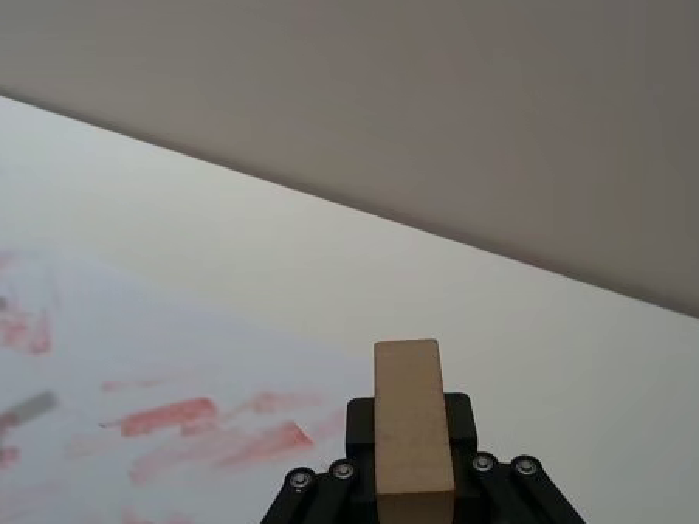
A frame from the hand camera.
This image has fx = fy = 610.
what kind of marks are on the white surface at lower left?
smeared reddish streaks, a bit of grey

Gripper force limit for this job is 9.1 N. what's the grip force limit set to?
9.1 N

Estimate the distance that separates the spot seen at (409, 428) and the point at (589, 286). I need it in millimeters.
The actual distance between the spot seen at (409, 428) and the point at (589, 286) is close to 267 millimetres.

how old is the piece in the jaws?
can't tell from a photo

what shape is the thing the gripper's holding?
rectangular block

